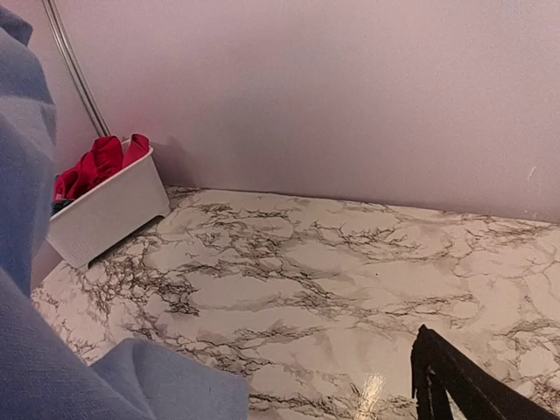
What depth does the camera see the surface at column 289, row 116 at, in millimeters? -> 533 mm.
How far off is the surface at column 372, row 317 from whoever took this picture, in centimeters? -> 36 cm.
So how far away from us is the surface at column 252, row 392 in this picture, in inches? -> 13 in.
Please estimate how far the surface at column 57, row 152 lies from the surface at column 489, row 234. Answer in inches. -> 43 in.
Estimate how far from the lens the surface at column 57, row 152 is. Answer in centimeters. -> 74 cm.
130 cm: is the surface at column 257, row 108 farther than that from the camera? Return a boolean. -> False
